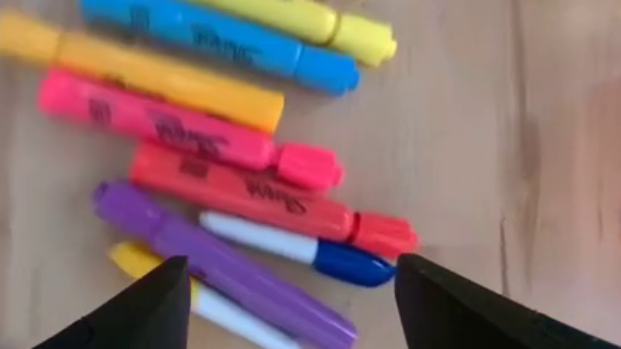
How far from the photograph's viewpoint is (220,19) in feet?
0.653

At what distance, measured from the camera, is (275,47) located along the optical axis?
20.4 cm

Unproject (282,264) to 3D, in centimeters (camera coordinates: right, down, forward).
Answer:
(-1.3, 4.0, 20.9)

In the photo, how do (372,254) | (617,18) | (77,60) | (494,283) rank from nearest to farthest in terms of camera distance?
1. (77,60)
2. (372,254)
3. (494,283)
4. (617,18)

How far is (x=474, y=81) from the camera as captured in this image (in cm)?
24.7

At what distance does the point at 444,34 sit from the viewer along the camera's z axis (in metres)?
0.246

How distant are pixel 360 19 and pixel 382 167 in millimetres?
67

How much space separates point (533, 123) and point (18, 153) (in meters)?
0.241

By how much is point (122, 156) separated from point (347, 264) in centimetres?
10.6

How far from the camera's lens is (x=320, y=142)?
221 millimetres

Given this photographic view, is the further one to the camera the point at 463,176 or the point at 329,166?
the point at 463,176

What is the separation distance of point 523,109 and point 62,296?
9.17 inches

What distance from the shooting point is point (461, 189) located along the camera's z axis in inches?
9.38

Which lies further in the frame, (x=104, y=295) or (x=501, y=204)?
(x=501, y=204)

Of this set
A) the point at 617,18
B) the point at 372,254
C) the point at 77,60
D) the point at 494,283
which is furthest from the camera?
the point at 617,18

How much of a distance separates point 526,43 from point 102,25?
206mm

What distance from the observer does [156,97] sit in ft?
0.639

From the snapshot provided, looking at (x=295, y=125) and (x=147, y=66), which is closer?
(x=147, y=66)

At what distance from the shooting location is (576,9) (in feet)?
0.884

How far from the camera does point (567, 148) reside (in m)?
0.257

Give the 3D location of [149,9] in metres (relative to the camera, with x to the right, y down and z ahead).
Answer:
(-0.065, -0.067, 0.191)

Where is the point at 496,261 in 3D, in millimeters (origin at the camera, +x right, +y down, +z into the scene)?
(89, 42, 239)

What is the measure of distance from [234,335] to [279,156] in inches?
3.11
